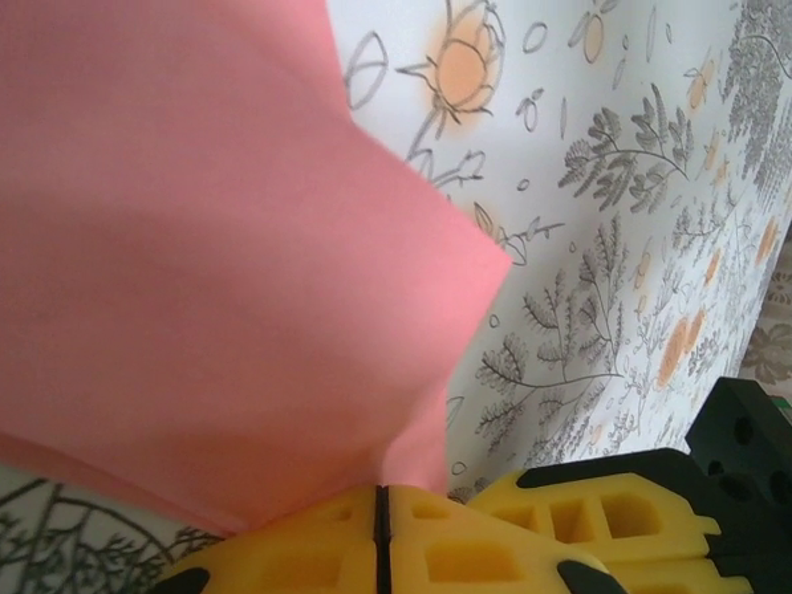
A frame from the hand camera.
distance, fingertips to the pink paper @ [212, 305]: 2 inches
